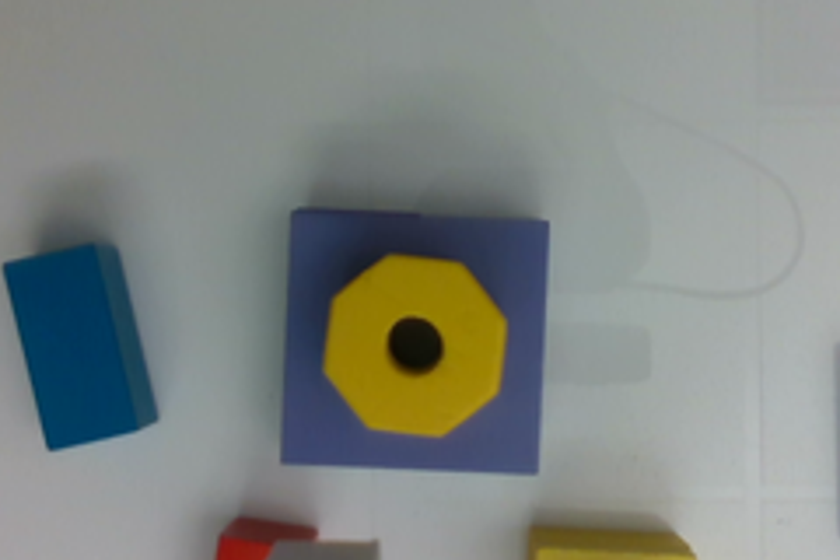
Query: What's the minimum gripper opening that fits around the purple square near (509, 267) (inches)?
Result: 3.1 inches
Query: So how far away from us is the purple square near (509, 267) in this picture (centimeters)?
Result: 33.1 centimeters
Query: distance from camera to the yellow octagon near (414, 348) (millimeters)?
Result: 321 millimeters
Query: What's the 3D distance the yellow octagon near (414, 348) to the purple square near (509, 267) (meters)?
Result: 0.039 meters
